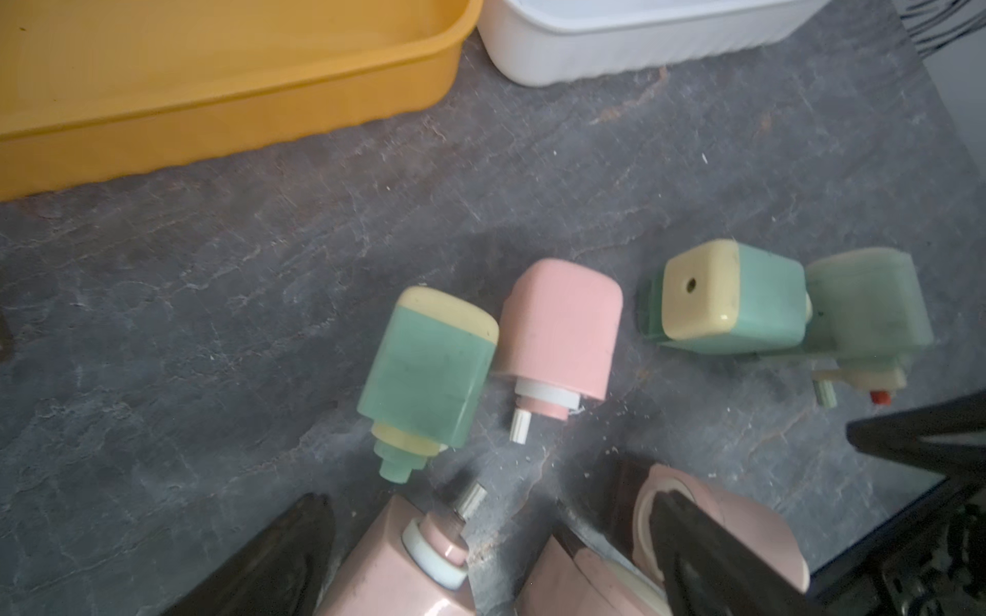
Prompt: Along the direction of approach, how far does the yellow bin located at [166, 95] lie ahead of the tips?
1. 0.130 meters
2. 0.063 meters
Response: 1.

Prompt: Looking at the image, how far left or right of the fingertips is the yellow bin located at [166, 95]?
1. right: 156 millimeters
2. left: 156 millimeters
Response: 2.

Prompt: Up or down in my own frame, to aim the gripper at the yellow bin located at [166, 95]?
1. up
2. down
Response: 1.

